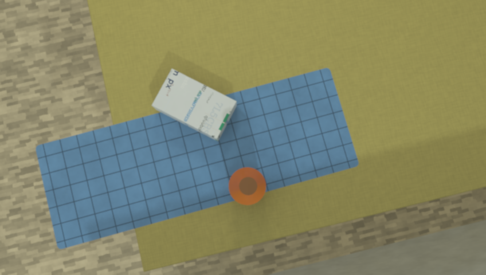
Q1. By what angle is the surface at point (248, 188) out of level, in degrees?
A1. 0

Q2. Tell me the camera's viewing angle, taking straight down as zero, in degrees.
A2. 7

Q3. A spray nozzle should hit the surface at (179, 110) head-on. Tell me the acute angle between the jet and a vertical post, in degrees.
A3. 0

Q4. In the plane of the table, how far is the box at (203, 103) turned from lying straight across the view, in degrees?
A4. 27

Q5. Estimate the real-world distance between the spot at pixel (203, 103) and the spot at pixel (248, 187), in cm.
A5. 24

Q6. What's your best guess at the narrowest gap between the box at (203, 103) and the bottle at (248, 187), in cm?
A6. 8

